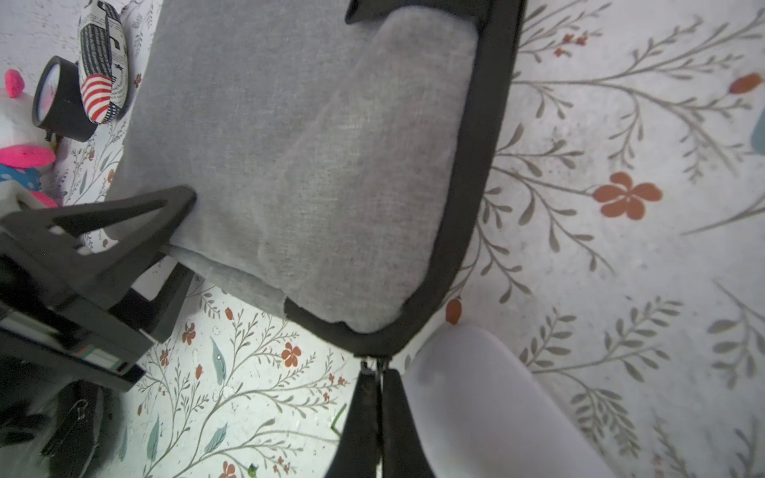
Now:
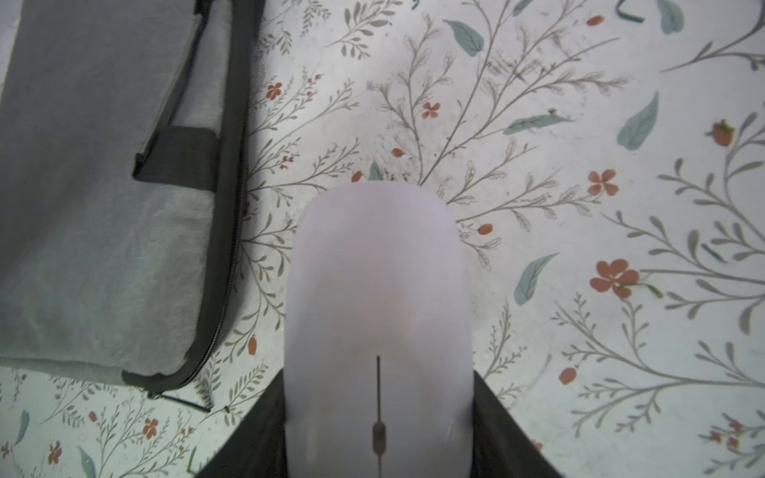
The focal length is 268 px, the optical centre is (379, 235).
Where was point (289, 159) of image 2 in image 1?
[578, 40]
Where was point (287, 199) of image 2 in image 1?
[559, 107]
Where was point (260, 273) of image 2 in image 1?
[486, 212]
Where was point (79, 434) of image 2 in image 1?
[214, 326]
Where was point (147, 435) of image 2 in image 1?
[286, 361]
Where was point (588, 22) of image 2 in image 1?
out of view
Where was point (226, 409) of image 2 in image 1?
hidden
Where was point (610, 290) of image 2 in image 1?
out of view
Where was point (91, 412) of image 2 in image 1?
[227, 309]
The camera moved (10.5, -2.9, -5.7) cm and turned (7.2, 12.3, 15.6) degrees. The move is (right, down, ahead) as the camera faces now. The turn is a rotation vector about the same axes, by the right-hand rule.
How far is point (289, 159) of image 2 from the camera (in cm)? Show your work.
In image 1: (578, 40)
Lens distortion: small, but non-square pixels can throw off triangulation
Depth by eye ≈ 19.9 cm
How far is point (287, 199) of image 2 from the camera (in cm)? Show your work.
In image 1: (559, 107)
Lens distortion: small, but non-square pixels can throw off triangulation
Depth by eye ≈ 19.5 cm
